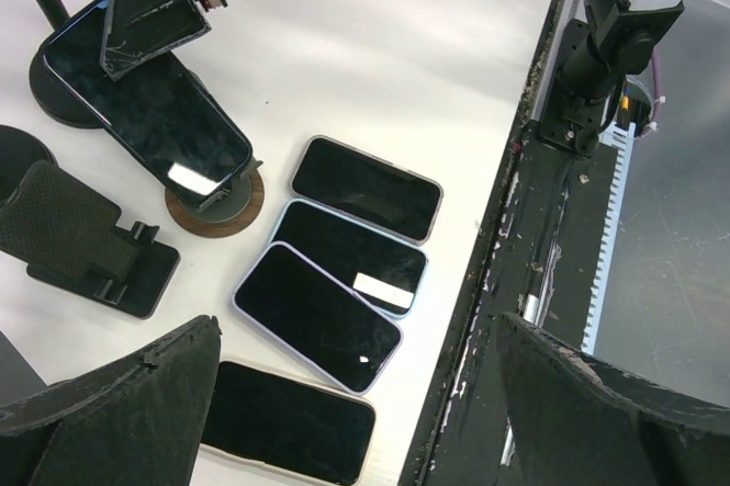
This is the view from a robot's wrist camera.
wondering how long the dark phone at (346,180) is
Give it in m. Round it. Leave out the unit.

0.15

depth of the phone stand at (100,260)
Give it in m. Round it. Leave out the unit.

0.36

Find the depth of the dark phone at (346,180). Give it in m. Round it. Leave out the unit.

0.48

